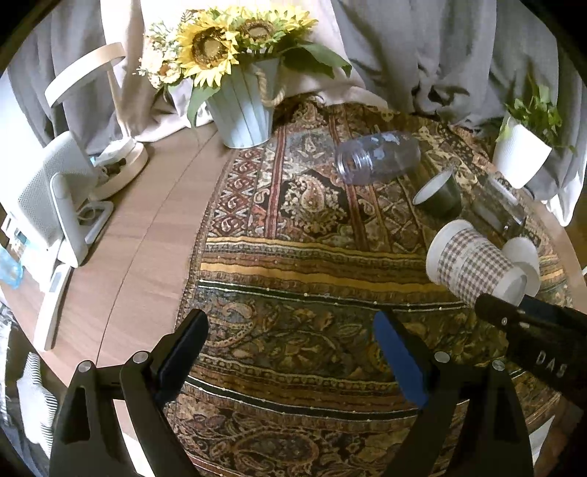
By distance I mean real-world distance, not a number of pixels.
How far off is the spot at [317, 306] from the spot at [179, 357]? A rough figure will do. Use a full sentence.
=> Measured point to point, the spot at [179, 357] and the spot at [317, 306] are 15 cm apart.
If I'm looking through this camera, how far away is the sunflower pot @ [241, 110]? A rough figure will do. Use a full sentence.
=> As far as I can tell, the sunflower pot @ [241, 110] is 31 cm from the camera.
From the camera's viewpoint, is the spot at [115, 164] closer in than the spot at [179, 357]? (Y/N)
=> N
